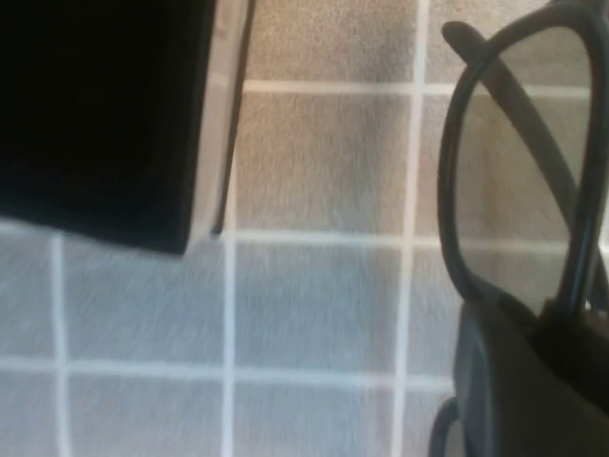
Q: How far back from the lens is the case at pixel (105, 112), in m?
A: I'd estimate 0.123 m.
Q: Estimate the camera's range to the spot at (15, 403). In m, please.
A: Roughly 0.176 m.
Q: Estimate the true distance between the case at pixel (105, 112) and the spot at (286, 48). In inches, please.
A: They're about 2.1 in apart.
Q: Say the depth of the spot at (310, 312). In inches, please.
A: The depth is 6.5 in.
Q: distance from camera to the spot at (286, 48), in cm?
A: 15.6 cm.
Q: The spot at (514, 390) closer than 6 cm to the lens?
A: No
